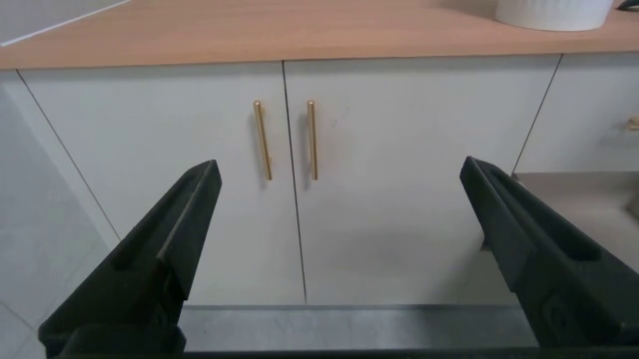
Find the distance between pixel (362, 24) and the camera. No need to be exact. 21 in
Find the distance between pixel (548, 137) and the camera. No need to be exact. 22 in
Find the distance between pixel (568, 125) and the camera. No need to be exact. 21 in
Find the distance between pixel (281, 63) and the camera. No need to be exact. 18 in
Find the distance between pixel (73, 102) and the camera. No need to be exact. 20 in
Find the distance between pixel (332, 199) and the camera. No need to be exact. 25 in
